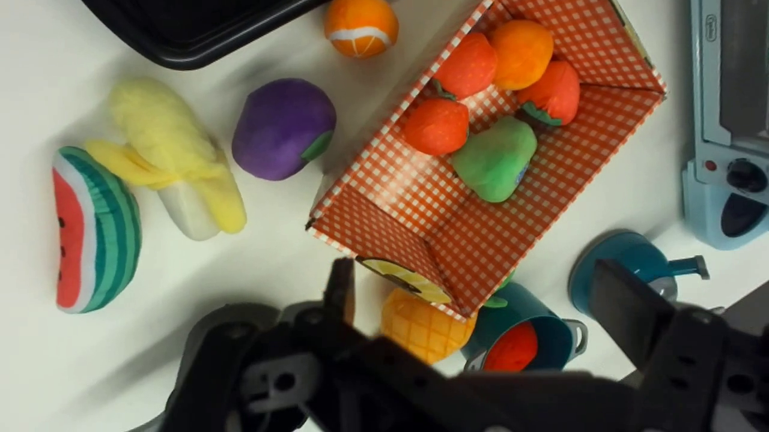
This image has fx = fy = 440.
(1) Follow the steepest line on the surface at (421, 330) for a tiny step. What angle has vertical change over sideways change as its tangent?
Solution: around 39 deg
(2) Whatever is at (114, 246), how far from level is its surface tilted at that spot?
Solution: around 35 deg
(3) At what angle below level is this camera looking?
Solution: around 59 deg
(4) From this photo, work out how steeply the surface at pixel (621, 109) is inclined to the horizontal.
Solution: around 77 deg
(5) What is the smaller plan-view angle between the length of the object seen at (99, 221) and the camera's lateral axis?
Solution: around 77 deg
